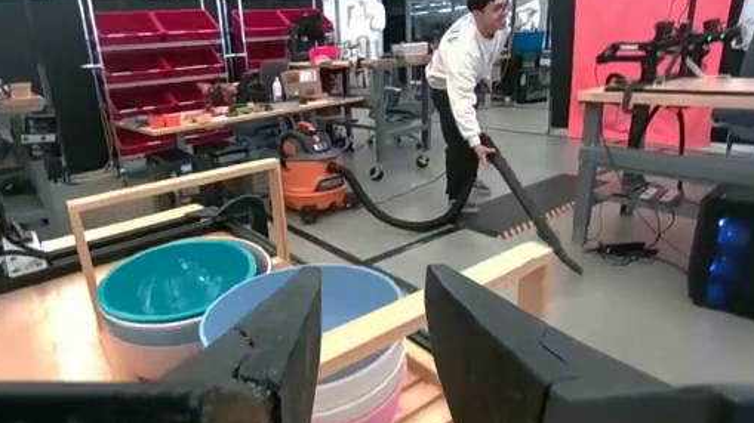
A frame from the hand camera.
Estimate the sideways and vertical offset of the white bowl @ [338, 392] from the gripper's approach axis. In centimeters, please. 0.3 cm left, then 15.5 cm down.
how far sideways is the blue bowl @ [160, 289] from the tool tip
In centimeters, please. 18.5 cm left.
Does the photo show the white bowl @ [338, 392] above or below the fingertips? Below.
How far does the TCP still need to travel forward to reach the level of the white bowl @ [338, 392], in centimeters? 13.6 cm.
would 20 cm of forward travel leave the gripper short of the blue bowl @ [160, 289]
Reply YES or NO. YES.
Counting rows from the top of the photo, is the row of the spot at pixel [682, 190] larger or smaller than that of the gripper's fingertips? Smaller.
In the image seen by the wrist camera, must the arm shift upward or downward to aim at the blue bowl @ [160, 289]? Down.
